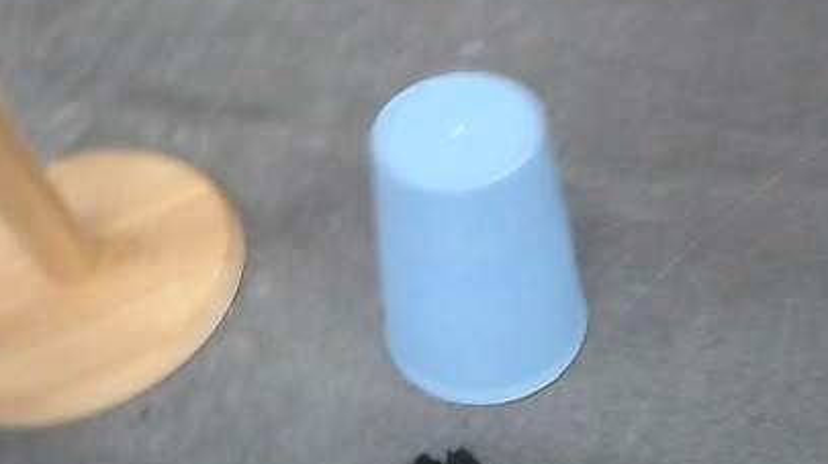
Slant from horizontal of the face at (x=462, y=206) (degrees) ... 77°
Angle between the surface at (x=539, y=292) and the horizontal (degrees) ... 83°
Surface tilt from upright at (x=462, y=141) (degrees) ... 86°
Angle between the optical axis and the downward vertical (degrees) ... 42°
